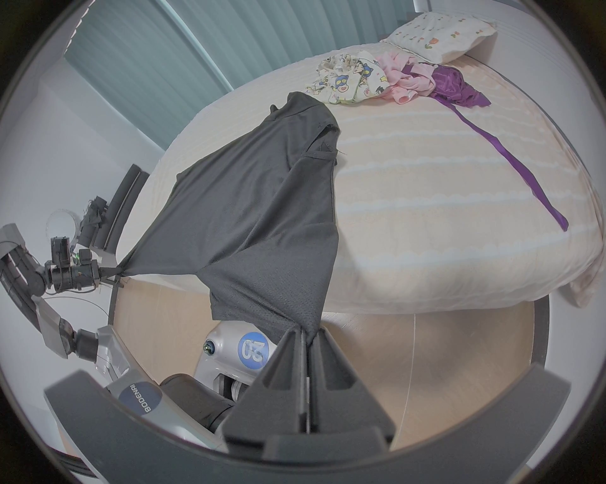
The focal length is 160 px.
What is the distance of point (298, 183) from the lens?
0.781ft

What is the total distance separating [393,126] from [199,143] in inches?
30.51

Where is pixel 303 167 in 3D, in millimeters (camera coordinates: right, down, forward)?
(2, -114, 239)

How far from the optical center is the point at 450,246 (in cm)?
15.7

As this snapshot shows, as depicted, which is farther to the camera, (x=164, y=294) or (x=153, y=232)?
(x=164, y=294)

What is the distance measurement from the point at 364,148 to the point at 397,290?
9.30 inches

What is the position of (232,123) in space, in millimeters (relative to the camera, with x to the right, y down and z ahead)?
(-280, -475, 538)

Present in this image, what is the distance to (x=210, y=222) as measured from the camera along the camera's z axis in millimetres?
311

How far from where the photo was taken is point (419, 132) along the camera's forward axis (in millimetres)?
228

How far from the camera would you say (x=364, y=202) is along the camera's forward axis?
0.217 m

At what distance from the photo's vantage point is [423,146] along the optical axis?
0.216 m

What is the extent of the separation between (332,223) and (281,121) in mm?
352

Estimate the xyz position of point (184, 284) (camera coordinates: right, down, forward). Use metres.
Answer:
(-0.277, 0.098, 0.327)

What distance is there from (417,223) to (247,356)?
18.11 inches

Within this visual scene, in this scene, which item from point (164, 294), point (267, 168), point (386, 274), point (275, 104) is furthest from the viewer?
point (164, 294)

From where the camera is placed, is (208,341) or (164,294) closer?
(208,341)

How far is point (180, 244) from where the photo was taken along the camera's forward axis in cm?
32.5

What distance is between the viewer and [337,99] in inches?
12.45

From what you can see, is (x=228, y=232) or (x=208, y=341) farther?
(x=208, y=341)

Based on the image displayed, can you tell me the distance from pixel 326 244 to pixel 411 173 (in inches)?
6.86

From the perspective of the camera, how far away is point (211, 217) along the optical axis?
12.52 inches

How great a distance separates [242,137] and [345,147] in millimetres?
330

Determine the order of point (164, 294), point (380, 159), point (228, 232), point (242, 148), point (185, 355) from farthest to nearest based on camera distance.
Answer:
point (164, 294) > point (185, 355) > point (242, 148) > point (228, 232) > point (380, 159)
